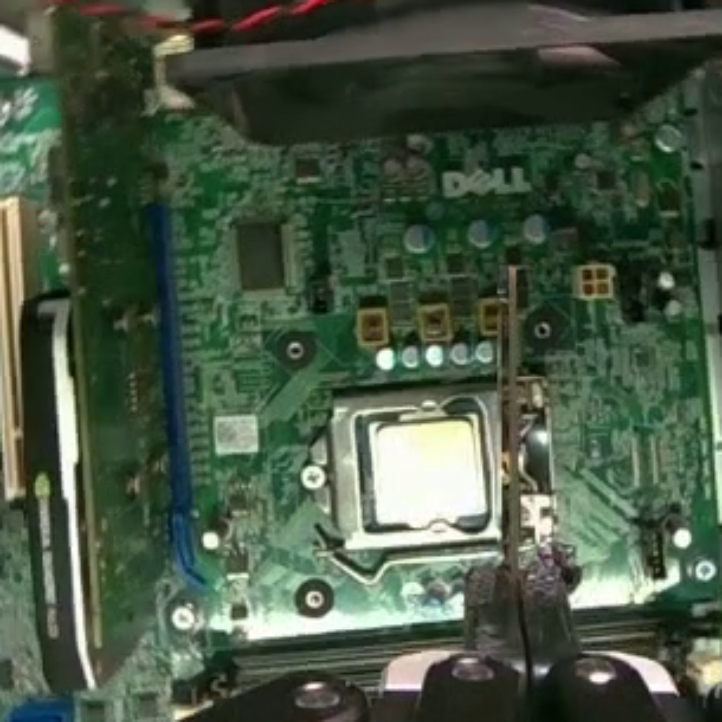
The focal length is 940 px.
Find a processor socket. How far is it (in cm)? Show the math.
Position in the image: (415, 455)
Edge pixels: (411, 389), (421, 545)
Size in the image = √((421 − 411)² + (545 − 389)²) = 156 px
Physical size ≈ 4.6 cm
Distance = focal length × physical size ÷ size in the image = 940 × 4.6 ÷ 156 = 27.7 cm
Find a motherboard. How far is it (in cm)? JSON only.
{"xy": [214, 462], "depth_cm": 28.2}
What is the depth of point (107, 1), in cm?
17.3
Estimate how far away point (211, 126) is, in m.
0.28
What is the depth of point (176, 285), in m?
0.28
